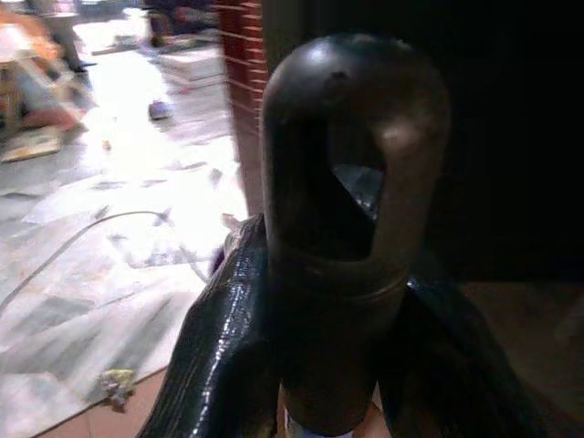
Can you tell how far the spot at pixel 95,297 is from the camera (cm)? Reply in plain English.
The camera sees the spot at pixel 95,297 at a depth of 113.8 cm.
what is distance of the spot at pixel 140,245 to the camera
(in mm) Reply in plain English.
From the viewpoint of this photo, the spot at pixel 140,245 is 1324 mm away.
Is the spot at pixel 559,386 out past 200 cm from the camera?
No
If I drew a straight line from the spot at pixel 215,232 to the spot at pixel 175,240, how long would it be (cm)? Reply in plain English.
The 3D distance between the spot at pixel 215,232 and the spot at pixel 175,240 comes to 14.5 cm.
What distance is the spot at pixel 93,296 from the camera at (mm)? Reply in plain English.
The distance between the lens and the spot at pixel 93,296 is 1142 mm.
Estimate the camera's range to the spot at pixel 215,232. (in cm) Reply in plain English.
The spot at pixel 215,232 has a depth from the camera of 135.5 cm.
